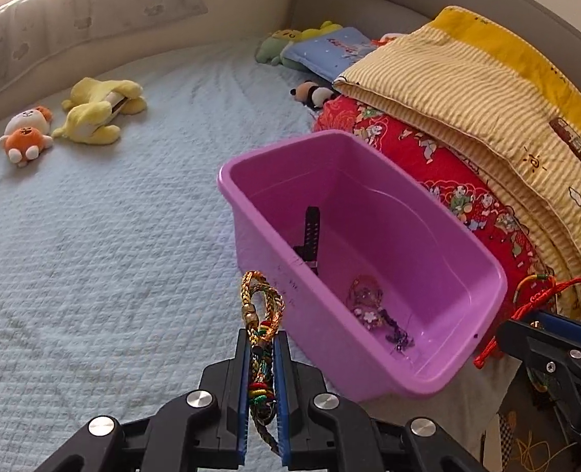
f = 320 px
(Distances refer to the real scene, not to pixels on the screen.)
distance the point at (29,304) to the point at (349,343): 49.6 centimetres
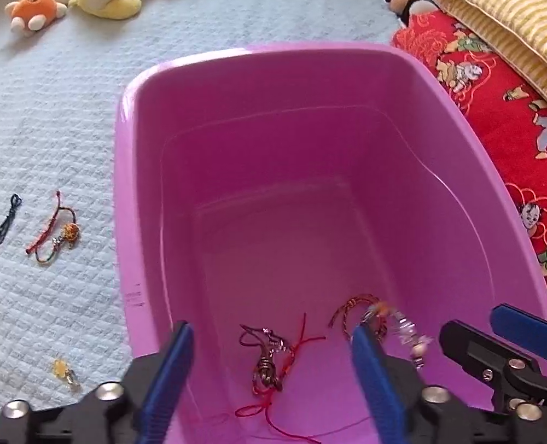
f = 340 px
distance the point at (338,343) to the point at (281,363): 6.3 centimetres
